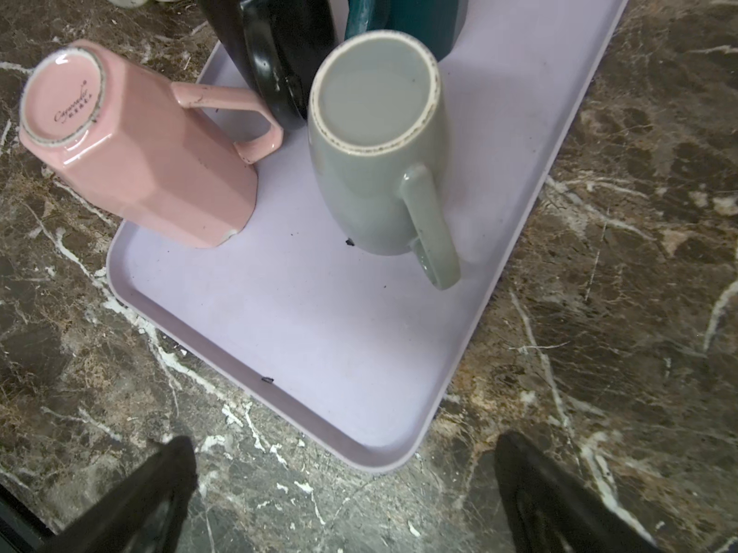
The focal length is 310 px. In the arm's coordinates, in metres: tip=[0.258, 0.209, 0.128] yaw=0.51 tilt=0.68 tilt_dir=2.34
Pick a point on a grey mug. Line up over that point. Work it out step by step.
Grey mug: pixel (365, 158)
Spot straight below the gripper: (379, 388)
Error right in the image ≈ 0.006 m, ignoring height (the point only appears left of the landing spot because of the viewpoint)
Error up in the image ≈ 0.096 m
Image right, in the arm's axes = (cos(yaw), sin(yaw)) = (cos(0.51), sin(0.51)) = (0.873, 0.488)
Image up, in the arm's axes = (-sin(yaw), cos(yaw)) = (-0.488, 0.873)
Move = error right · image right + error up · image up = 0.006 · (0.873, 0.488) + 0.096 · (-0.488, 0.873) = (-0.042, 0.087) m
Target = tip + move = (0.258, 0.209) + (-0.042, 0.087) = (0.216, 0.296) m
Distance to move = √((-0.042)² + 0.087²) = 0.097 m
Already lined up (within 0.02 m)? 0.097 ≥ 0.02, so no
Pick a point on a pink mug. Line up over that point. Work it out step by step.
Pink mug: pixel (134, 153)
Spot straight below the gripper: (379, 388)
Error right in the image ≈ -0.105 m
Error up in the image ≈ 0.113 m
Image right, in the arm's axes = (cos(yaw), sin(yaw)) = (cos(0.51), sin(0.51)) = (0.873, 0.488)
Image up, in the arm's axes = (-sin(yaw), cos(yaw)) = (-0.488, 0.873)
Move = error right · image right + error up · image up = -0.105 · (0.873, 0.488) + 0.113 · (-0.488, 0.873) = (-0.147, 0.047) m
Target = tip + move = (0.258, 0.209) + (-0.147, 0.047) = (0.111, 0.256) m
Distance to move = √((-0.147)² + 0.047²) = 0.154 m
Already lined up (within 0.02 m)? 0.154 ≥ 0.02, so no
